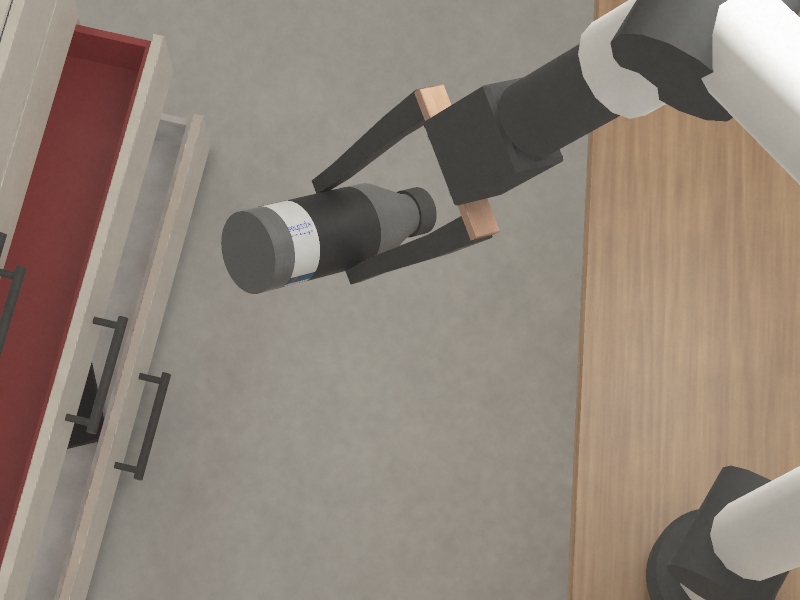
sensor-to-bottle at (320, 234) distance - 1.30 m.
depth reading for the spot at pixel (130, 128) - 2.33 m.
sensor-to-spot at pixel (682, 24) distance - 1.05 m.
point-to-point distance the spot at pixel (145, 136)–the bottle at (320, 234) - 1.11 m.
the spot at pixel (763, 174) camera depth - 1.72 m.
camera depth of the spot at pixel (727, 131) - 1.73 m.
